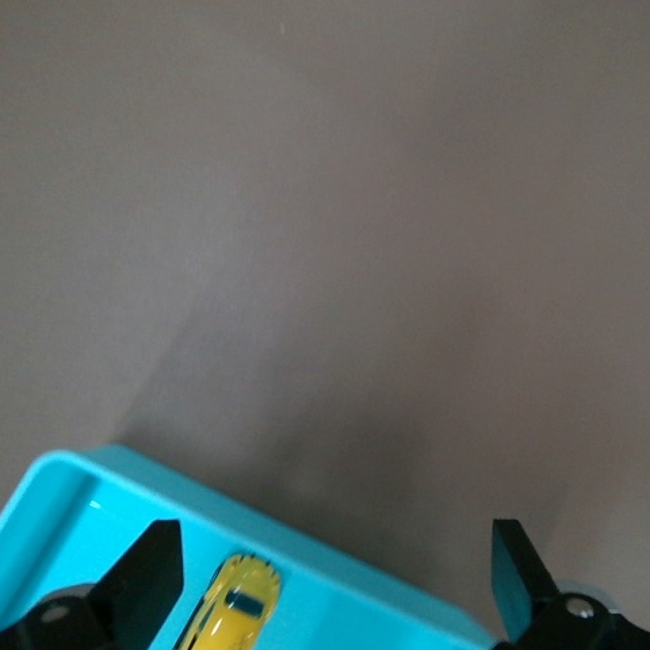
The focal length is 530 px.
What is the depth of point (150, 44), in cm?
37.5
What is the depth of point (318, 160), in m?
0.399
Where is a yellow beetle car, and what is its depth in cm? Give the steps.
Location: (239, 601)
Edge pixels: (204, 596), (262, 627)
Size in the image = sqrt((262 - 204)**2 + (627 - 596)**2) = 66 px
Physical size ~ 4.3 cm
Distance = focal length * physical size / size in the image = 530 * 4.3 / 66 = 34.5 cm
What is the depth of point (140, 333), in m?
0.363
